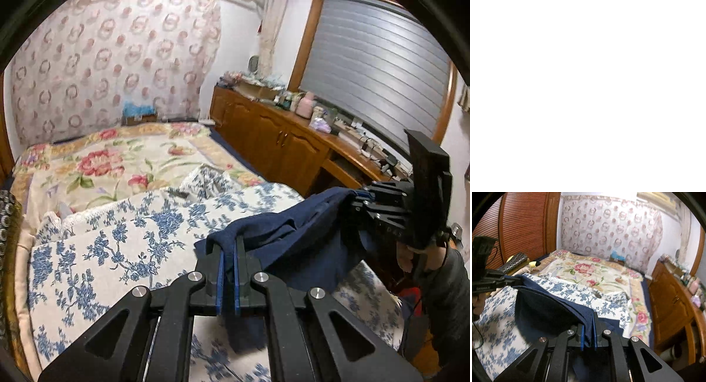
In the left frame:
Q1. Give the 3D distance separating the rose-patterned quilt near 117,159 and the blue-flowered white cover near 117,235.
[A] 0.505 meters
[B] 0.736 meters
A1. B

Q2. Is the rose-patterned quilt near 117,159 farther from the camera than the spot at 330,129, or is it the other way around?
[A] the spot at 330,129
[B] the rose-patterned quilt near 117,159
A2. A

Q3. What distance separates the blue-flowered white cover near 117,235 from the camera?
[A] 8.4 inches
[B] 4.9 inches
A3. A

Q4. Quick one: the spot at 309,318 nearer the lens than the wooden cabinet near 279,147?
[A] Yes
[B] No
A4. A

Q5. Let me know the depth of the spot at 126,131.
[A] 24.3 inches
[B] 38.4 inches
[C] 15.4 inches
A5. B

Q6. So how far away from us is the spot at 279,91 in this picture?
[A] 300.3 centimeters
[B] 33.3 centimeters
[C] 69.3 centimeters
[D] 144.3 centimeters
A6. D

